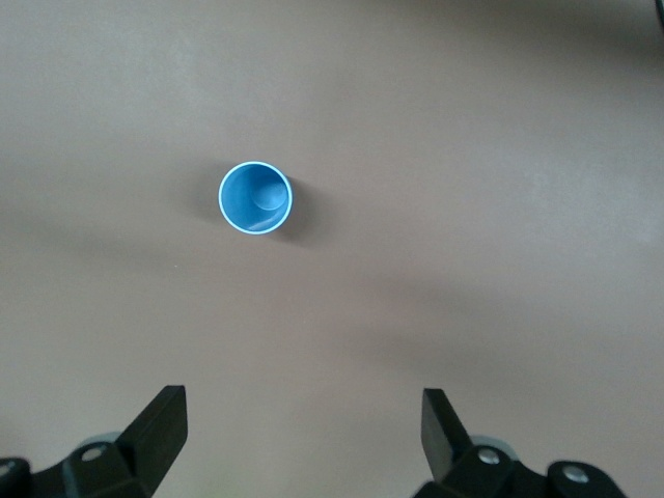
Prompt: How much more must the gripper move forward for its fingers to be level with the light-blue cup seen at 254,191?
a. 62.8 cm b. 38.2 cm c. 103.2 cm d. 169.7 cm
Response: b

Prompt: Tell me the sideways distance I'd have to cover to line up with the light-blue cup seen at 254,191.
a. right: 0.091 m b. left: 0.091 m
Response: b

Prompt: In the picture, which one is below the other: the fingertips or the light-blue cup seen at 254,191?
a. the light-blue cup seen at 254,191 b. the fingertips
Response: b

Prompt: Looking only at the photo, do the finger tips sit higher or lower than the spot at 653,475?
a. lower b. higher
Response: b

